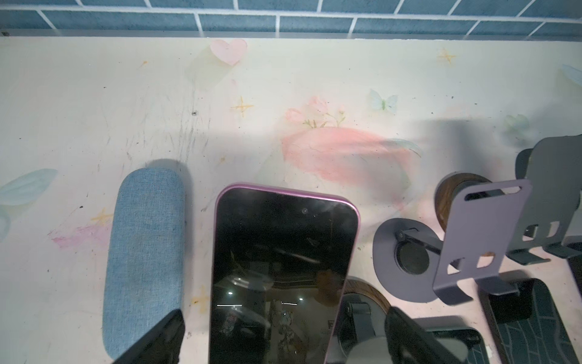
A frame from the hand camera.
How is the purple-edged phone positioned relative to the gripper's fingertips? Answer with x, y, z in cm, where the camera axes are x right, y up, z backward. (0.2, 3.5, -0.6)
